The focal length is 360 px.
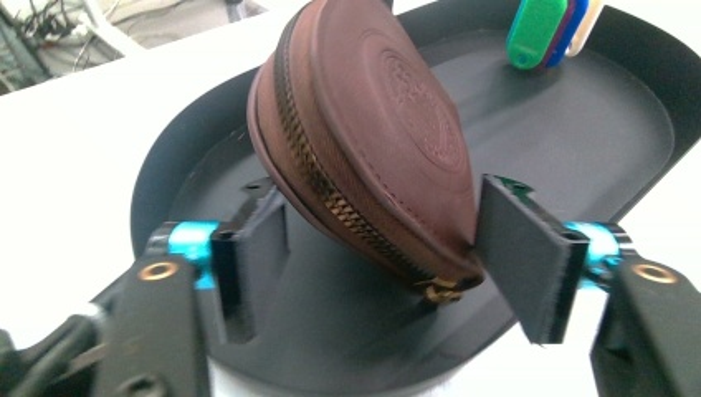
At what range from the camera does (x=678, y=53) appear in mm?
198

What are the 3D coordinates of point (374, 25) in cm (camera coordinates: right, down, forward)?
(0.7, -5.0, 10.3)

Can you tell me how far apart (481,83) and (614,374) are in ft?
0.618

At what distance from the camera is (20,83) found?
1168 mm

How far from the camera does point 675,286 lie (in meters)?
0.065

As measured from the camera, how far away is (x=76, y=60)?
52.09 inches

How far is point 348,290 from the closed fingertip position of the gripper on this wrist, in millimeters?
39

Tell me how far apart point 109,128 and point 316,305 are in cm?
15.3

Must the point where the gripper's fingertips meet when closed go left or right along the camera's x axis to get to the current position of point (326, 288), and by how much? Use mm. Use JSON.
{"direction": "left", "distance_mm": 19}

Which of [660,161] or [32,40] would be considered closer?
[660,161]

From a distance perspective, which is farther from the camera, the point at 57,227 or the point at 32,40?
the point at 32,40

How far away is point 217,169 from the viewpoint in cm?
17.1

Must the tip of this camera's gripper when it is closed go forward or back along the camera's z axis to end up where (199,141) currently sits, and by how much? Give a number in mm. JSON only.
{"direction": "forward", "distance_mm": 52}

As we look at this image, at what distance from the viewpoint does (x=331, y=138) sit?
7.7cm

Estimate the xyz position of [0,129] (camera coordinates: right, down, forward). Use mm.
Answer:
(-187, -37, 190)

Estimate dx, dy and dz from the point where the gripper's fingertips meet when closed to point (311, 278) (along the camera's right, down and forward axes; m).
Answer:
(-0.025, 0.024, 0.028)

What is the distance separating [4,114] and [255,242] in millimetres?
217

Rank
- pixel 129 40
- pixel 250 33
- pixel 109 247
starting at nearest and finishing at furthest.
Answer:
pixel 109 247 < pixel 250 33 < pixel 129 40

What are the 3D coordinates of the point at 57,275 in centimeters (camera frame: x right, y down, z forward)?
(-11.7, 3.0, 14.1)

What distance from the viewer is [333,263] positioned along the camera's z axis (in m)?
0.145

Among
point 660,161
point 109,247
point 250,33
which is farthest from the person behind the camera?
point 250,33

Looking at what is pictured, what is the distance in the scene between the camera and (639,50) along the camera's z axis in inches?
8.46

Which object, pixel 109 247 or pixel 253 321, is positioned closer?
pixel 253 321

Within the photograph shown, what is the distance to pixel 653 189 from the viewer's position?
174 mm

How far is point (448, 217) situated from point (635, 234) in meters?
0.117

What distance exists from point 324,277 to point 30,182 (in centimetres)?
15.0

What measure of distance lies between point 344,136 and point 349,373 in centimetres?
8.6
